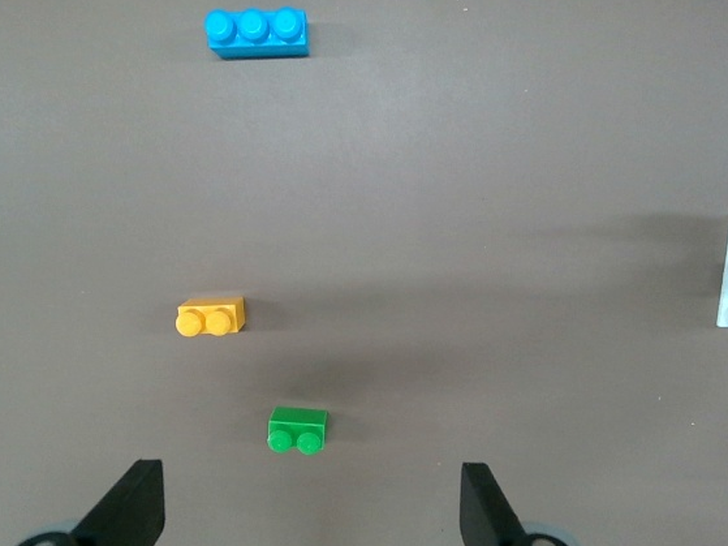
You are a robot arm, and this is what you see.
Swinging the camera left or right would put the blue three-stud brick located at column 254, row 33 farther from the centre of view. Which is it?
right

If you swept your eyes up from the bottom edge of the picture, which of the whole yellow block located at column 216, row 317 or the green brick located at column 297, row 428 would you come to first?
the green brick

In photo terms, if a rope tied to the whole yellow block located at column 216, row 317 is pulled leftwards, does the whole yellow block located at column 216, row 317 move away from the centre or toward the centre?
away from the centre

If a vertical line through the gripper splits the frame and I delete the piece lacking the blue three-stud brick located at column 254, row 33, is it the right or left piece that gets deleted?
right

